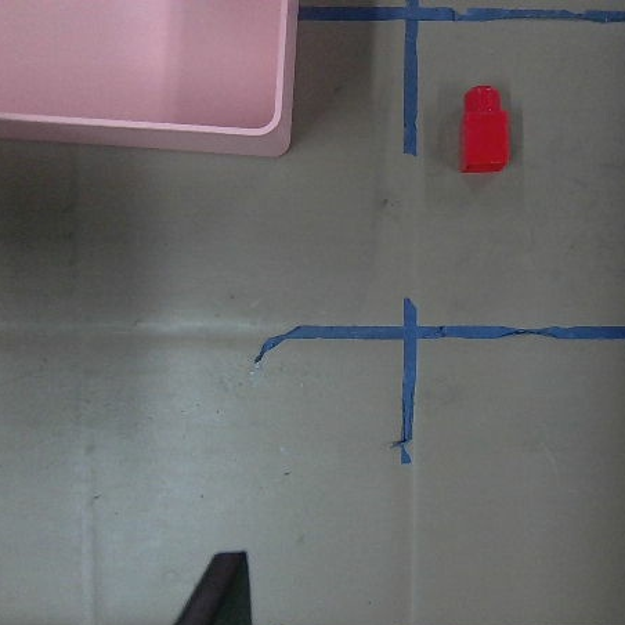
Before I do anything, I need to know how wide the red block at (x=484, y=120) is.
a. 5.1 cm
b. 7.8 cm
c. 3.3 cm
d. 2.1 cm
c
